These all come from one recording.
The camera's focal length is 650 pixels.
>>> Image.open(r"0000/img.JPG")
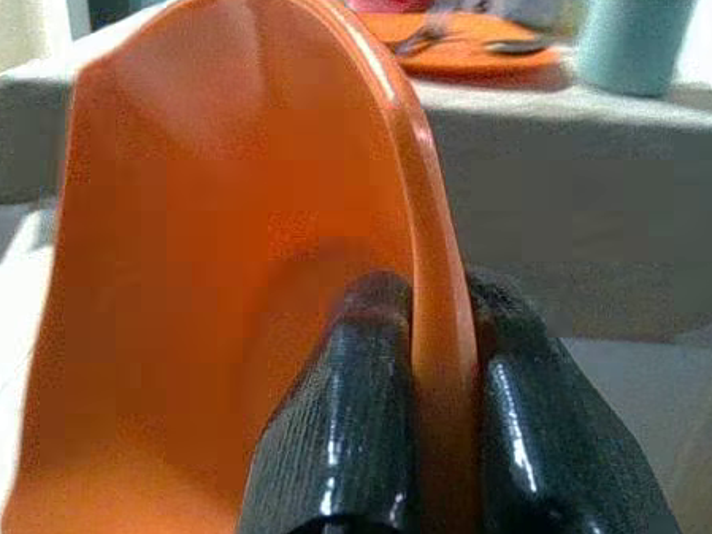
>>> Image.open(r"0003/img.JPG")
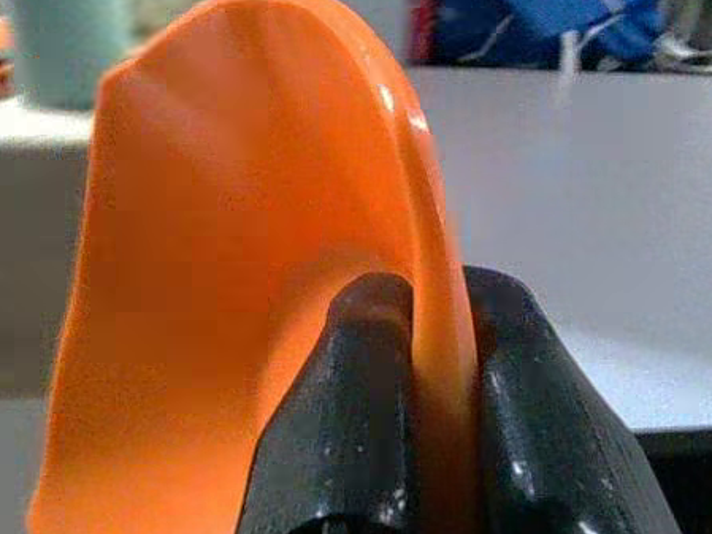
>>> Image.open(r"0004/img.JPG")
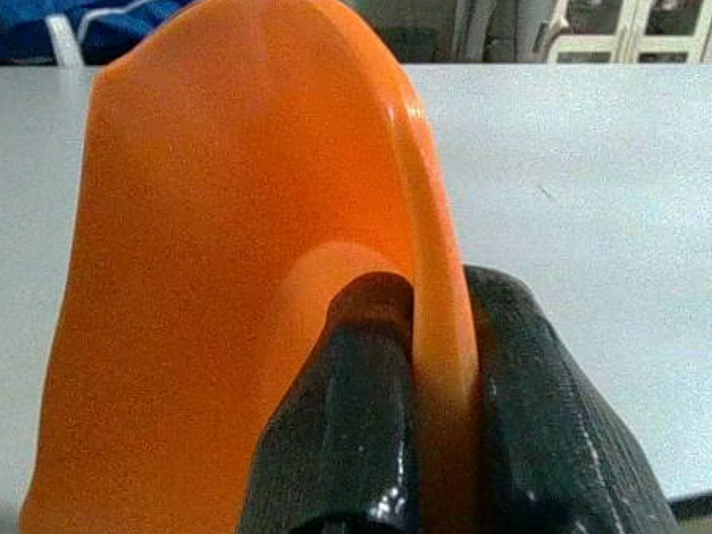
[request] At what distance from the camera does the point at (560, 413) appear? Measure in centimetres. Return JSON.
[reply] {"value_cm": 6.1}
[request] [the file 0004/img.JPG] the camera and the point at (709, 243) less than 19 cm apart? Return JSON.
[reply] {"value": false}
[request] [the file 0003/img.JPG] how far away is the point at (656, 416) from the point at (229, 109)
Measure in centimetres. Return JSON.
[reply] {"value_cm": 24.8}
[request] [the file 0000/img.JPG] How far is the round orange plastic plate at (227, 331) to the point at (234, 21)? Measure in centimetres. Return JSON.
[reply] {"value_cm": 9.7}
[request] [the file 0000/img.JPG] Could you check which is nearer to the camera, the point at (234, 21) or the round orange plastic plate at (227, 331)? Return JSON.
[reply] {"value": "point at (234, 21)"}
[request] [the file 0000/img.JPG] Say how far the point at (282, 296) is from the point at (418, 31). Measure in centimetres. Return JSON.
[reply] {"value_cm": 48.9}
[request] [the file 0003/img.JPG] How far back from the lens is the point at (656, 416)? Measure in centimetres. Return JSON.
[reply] {"value_cm": 29.5}
